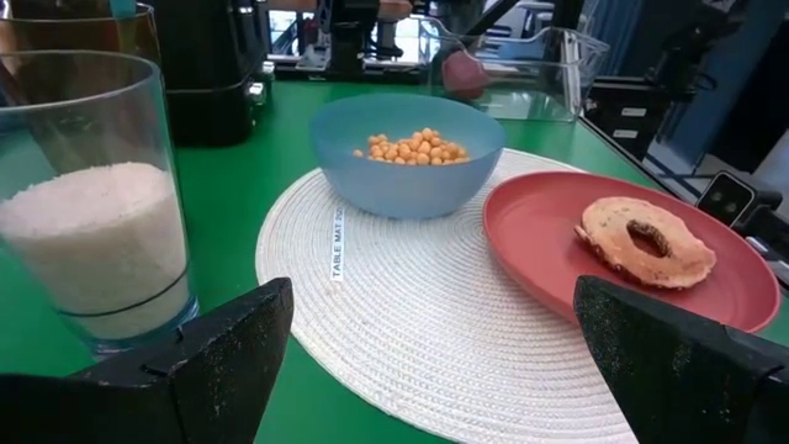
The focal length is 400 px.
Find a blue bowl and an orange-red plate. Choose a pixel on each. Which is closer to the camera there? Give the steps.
Blue bowl: at (403, 191), depth ≈ 30.7 cm
Orange-red plate: at (535, 205), depth ≈ 36.2 cm
Compare the depths: 30.7 < 36.2
Closer to the camera: blue bowl
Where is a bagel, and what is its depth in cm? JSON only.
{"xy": [620, 220], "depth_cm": 32.3}
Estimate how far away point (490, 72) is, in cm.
57.4
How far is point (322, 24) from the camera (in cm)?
67.8
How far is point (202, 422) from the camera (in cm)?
6.7
